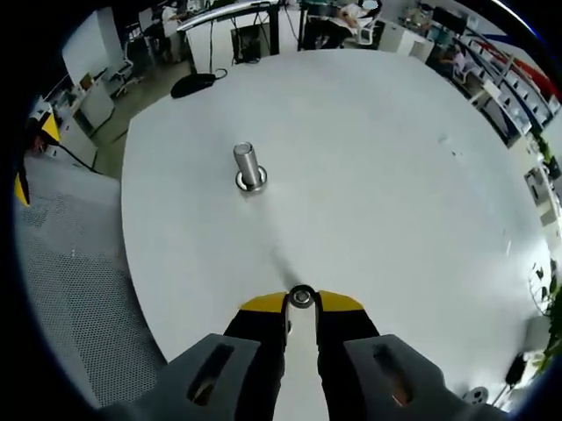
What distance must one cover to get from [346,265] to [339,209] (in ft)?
0.208

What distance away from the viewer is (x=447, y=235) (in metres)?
0.198

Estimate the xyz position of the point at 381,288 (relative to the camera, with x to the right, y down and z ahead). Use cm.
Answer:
(9.4, 8.4, 17.4)

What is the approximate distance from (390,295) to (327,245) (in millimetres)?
93

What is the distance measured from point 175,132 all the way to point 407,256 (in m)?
0.398

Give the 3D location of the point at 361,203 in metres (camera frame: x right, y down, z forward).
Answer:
(0.079, -0.009, 0.212)

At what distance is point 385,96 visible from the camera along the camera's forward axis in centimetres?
31.5

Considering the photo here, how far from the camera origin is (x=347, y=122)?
266 millimetres

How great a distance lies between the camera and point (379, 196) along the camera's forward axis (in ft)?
0.707

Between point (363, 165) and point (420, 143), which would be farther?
point (420, 143)

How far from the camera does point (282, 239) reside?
0.192 meters

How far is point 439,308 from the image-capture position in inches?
6.31

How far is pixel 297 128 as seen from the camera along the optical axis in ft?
0.835

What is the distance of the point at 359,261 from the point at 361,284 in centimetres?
2.5

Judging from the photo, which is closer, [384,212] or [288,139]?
[384,212]

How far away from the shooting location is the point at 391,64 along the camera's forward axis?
0.421m

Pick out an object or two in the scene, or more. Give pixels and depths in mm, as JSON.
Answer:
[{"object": "thick metal stud", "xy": [248, 166], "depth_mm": 169}, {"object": "small metal washer", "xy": [302, 296], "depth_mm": 117}, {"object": "white table", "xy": [395, 193], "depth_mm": 219}]

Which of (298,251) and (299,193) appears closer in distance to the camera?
(298,251)
